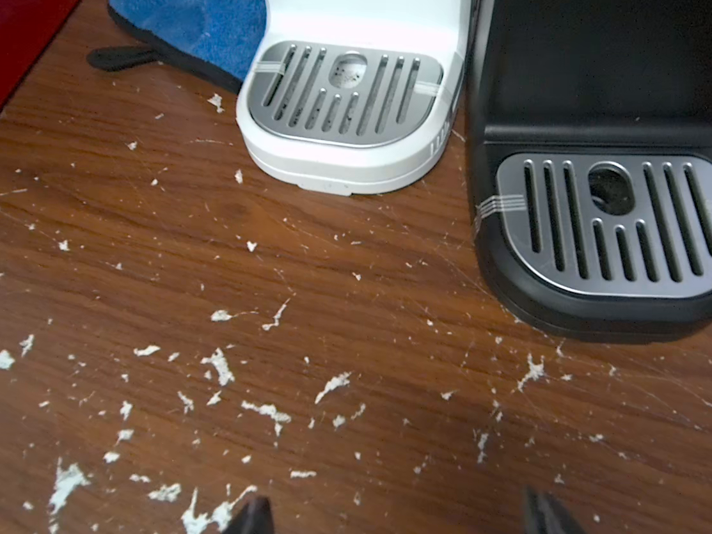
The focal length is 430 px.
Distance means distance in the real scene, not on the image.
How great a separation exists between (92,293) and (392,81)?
189mm

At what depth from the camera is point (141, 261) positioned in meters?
0.231

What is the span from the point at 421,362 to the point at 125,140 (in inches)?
8.82

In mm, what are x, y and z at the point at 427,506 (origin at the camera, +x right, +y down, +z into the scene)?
(28, 85, 161)

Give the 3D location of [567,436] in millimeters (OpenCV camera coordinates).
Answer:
(85, 63, 166)

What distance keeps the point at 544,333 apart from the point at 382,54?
16.8cm

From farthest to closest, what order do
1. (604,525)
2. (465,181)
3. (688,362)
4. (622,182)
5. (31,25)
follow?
(31,25)
(465,181)
(622,182)
(688,362)
(604,525)

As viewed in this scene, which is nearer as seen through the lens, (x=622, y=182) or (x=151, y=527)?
(x=151, y=527)

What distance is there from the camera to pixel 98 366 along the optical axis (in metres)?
0.204

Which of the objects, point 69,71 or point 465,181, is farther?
point 69,71

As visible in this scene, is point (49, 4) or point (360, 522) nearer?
point (360, 522)

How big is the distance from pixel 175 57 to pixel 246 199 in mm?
111

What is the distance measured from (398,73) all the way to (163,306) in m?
0.171

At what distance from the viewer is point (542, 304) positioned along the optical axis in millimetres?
174

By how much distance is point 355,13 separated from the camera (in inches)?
9.74

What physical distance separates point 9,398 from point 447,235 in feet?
0.710

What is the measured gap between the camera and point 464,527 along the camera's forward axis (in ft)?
0.513

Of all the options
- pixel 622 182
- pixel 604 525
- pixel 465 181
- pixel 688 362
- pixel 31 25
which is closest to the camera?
pixel 604 525

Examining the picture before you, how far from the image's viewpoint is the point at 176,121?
11.01 inches

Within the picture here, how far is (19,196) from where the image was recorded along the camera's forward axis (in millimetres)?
263

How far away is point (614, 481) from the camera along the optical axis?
0.514 ft

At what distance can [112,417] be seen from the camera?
0.630ft

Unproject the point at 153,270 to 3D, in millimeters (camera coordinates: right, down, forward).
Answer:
(-103, 2, 227)
